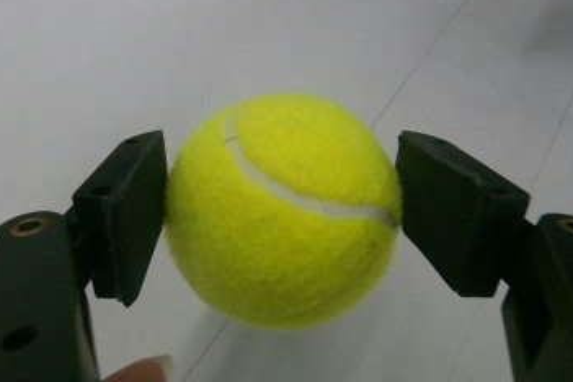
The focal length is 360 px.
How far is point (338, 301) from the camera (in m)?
0.078
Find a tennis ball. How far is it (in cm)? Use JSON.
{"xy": [284, 203], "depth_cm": 6.5}
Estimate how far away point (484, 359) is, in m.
0.157
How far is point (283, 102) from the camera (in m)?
0.080
